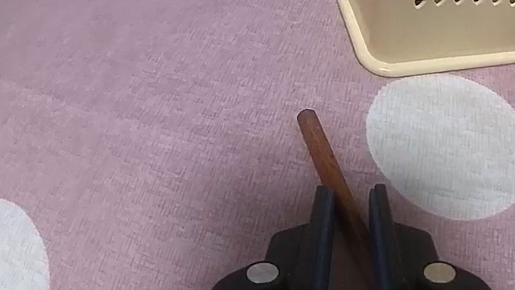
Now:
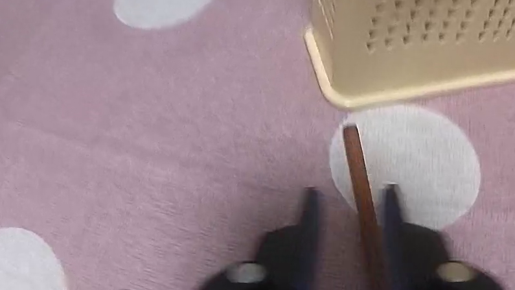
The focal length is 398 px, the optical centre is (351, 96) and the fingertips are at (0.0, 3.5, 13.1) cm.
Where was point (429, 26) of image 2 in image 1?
out of view
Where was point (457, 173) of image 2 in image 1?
[509, 153]
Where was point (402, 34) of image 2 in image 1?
out of view
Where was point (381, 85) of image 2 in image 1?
[425, 51]
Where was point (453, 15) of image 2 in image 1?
out of view
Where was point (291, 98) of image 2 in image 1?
[322, 62]
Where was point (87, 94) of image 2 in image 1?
[90, 52]
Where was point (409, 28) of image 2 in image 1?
out of view
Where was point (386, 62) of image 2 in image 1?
[434, 24]
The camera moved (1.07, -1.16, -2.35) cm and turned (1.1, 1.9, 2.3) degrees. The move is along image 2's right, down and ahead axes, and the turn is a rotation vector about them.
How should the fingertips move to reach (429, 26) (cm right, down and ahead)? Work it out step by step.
In image 1: out of view, so can't triangulate
Depth ≈ 17.0 cm
Right of the camera = (x - centre x) × depth / focal length = (429 - 351) × 17.0 / 398 = 3.3 cm
Down from the camera = (y - centre y) × depth / focal length = (26 - 96) × 17.0 / 398 = -3.0 cm
From the fingertips = (right, down, depth) - fingertips = (3.3, -3.0, 17.0) - (0.0, 3.5, 13.1) = (3.3, -6.5, 3.9) cm
Between the fingers? no
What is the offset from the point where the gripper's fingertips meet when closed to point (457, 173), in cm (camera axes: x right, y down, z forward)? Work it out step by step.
In image 1: (509, 153)
Lens distortion: too large to triangulate
Depth ≈ 17.6 cm
Right of the camera ≈ 4.9 cm
Down from the camera ≈ 3.5 cm
From the fingertips = (right, down, depth) - fingertips = (4.9, 3.5, 17.6) - (0.0, 3.5, 13.1) = (4.9, 0.0, 4.5) cm
Between the fingers? no
